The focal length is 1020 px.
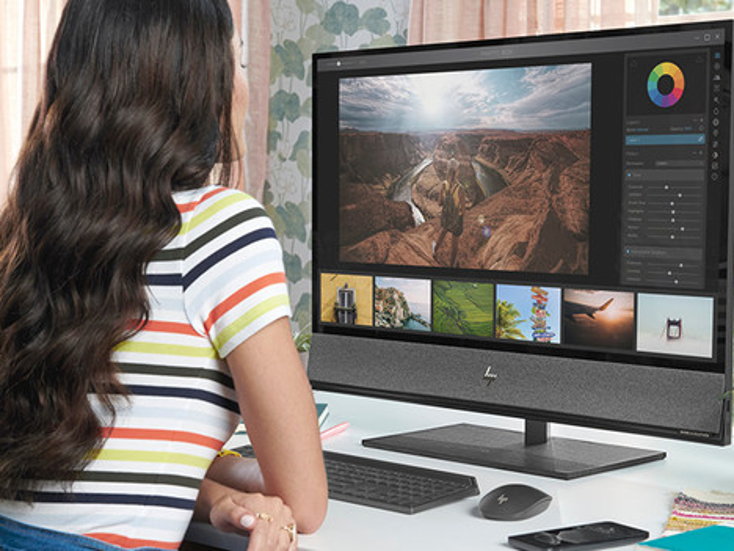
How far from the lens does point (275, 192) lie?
3.84m

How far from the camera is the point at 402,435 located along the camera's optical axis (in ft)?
5.15

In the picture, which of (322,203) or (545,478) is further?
(322,203)

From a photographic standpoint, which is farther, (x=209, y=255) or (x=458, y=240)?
(x=458, y=240)

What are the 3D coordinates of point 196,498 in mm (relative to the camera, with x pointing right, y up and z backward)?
(-175, -229, -1060)

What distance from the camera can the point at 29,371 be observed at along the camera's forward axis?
966 mm

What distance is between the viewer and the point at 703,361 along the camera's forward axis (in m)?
1.26

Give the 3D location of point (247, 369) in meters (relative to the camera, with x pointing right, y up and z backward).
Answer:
(-0.11, -0.09, -0.94)

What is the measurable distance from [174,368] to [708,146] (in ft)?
2.31

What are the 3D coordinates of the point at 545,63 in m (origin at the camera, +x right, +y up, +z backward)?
(0.24, 0.29, -1.37)

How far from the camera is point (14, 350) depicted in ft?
3.21

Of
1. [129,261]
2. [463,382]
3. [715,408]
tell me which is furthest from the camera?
[463,382]

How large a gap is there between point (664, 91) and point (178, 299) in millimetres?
682

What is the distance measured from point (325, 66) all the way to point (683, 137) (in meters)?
0.60

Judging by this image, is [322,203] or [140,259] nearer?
[140,259]

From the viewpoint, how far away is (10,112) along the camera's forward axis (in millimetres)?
4109

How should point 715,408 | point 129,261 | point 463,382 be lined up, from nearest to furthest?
point 129,261, point 715,408, point 463,382

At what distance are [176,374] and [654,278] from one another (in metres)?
0.64

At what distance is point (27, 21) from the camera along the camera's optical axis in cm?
397

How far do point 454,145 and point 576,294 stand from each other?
0.92 feet

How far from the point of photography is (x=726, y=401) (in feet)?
4.05

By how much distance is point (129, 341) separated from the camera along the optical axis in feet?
3.13

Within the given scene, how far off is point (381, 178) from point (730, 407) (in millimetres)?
606
